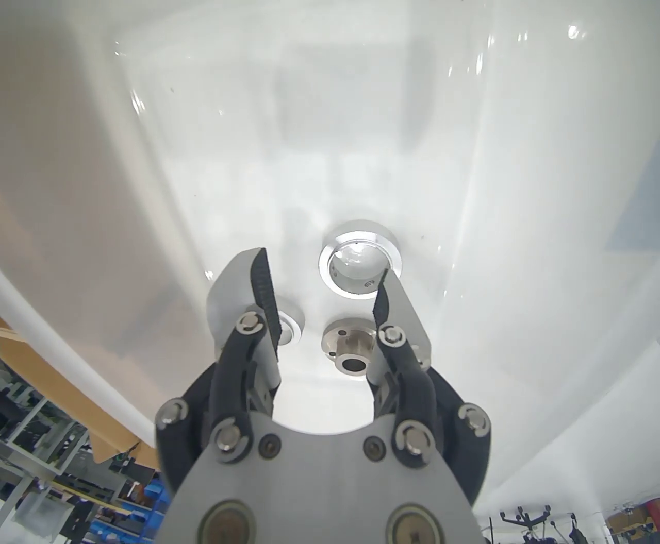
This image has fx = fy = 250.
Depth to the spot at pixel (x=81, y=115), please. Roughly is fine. Roughly 4 inches.
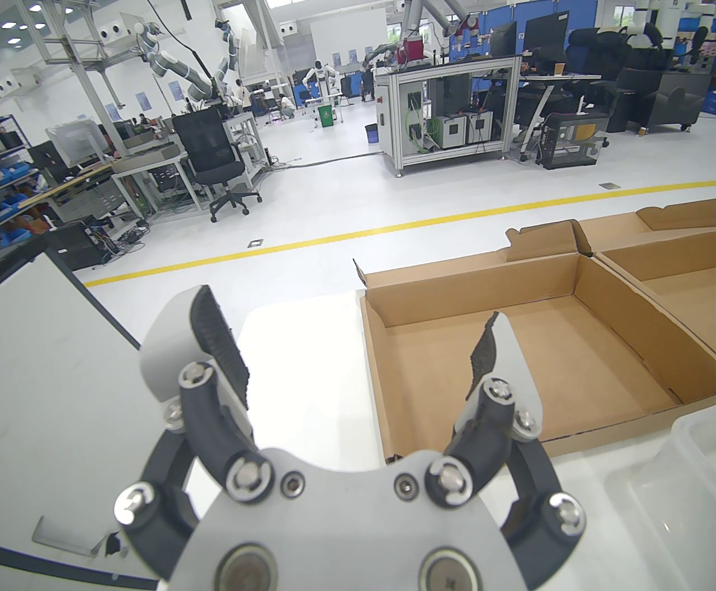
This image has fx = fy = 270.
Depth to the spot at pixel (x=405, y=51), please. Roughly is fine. Roughly 98 inches.
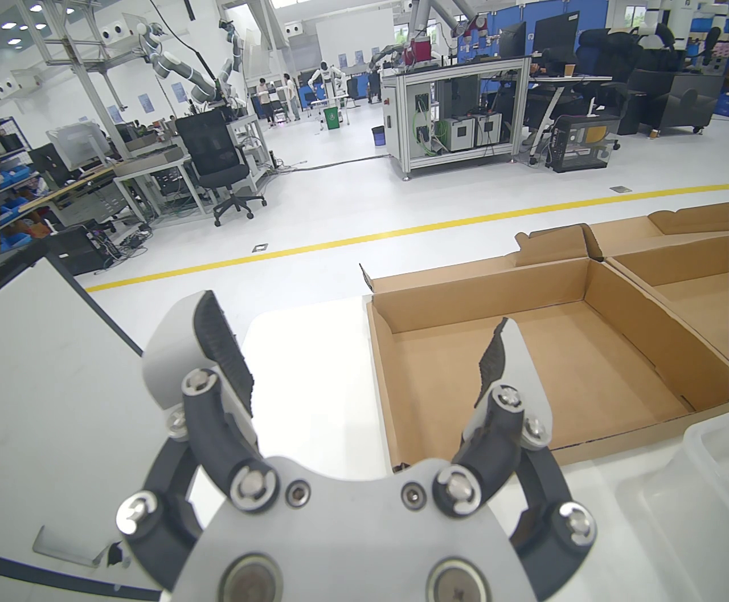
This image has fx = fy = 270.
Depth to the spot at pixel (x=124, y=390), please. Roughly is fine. Roughly 19 inches.
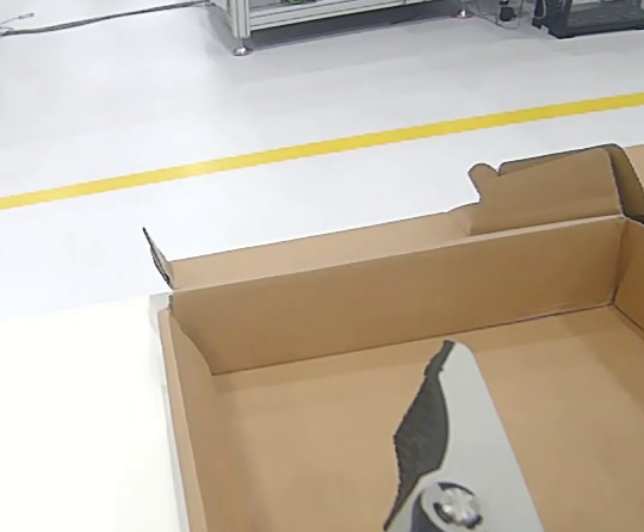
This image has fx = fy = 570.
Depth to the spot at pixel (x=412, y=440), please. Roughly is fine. Roughly 5 inches.
